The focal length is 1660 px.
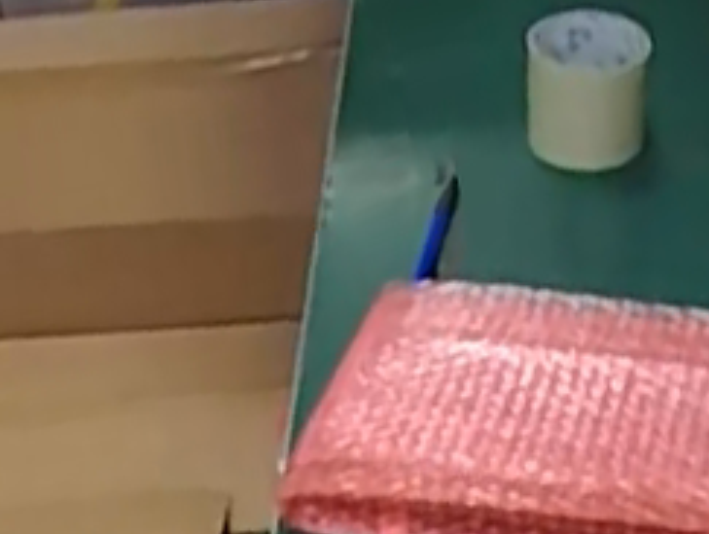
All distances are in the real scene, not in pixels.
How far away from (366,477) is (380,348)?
0.096 metres

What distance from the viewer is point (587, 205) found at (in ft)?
3.502

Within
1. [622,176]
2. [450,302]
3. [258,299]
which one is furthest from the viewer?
[258,299]

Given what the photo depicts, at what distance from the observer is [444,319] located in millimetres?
861

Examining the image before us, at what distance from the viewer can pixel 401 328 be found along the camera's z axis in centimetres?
85.7

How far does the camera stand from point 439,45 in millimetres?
1320

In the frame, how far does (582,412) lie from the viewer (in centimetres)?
79.5

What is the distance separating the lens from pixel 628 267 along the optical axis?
106.1 centimetres

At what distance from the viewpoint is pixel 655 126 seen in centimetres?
109.6

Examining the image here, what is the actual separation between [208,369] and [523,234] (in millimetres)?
691

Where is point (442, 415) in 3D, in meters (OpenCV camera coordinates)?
(0.042, 0.071, 0.794)

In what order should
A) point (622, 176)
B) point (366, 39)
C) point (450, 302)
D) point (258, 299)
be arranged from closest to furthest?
1. point (450, 302)
2. point (622, 176)
3. point (366, 39)
4. point (258, 299)

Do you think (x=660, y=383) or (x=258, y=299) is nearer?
(x=660, y=383)

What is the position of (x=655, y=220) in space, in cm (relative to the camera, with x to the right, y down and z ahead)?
(19.5, -3.0, 106.8)

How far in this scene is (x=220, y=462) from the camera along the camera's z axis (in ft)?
5.018

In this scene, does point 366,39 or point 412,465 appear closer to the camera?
point 412,465

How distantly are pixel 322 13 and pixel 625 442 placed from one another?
163.9cm

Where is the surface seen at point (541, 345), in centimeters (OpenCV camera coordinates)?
(9.5, 4.0, 83.8)

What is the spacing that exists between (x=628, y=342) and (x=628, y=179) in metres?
0.255

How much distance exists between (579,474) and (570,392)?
0.063 metres

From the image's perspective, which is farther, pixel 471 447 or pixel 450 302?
pixel 450 302

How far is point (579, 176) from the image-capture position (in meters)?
1.059

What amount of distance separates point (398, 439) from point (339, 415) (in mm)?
33
